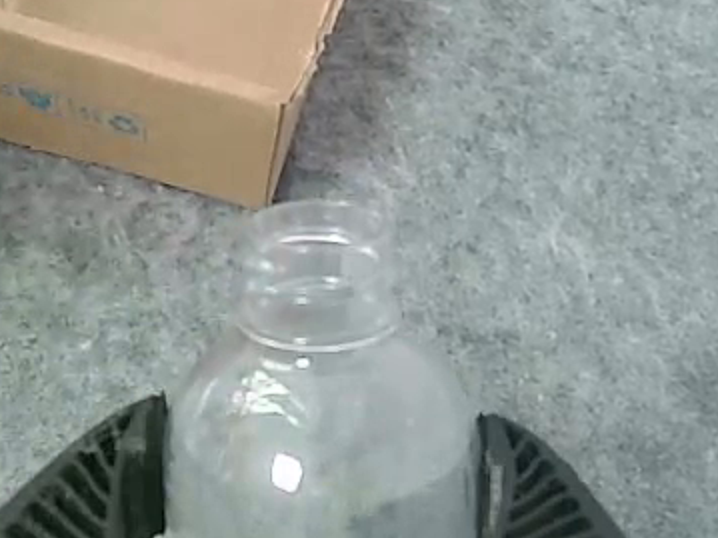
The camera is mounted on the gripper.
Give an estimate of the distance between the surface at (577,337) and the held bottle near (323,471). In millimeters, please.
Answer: About 131 millimeters, straight-line.
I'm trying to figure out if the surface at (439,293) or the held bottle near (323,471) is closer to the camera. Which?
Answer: That would be the held bottle near (323,471).
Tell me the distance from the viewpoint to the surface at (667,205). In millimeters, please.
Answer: It's roughly 270 millimeters from the lens.
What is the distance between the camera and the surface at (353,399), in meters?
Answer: Roughly 0.142 meters.
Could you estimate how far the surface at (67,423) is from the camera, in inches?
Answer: The depth is 8.7 inches.
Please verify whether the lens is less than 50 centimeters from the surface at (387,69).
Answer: Yes.
